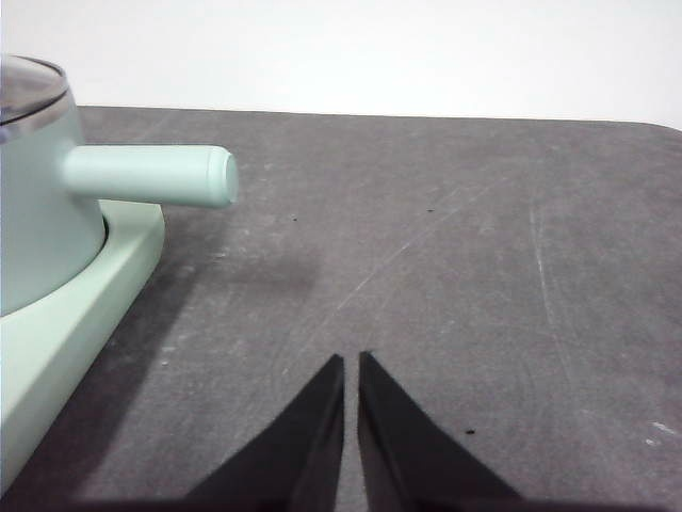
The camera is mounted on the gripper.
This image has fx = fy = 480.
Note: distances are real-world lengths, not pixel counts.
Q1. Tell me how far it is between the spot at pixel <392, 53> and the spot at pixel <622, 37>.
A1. 301 millimetres

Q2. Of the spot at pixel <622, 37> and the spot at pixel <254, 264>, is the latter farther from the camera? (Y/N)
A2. N

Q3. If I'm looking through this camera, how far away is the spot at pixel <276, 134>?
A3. 621 millimetres

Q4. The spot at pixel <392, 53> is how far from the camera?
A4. 655 millimetres

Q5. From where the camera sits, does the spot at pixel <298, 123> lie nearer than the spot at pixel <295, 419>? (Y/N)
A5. N

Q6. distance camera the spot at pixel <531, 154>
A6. 582 millimetres

